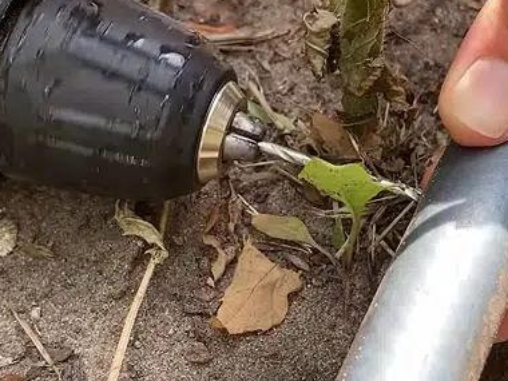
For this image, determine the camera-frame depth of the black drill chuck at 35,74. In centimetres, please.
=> Its depth is about 30.7 centimetres.
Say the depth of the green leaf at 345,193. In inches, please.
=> Its depth is about 12.6 inches.
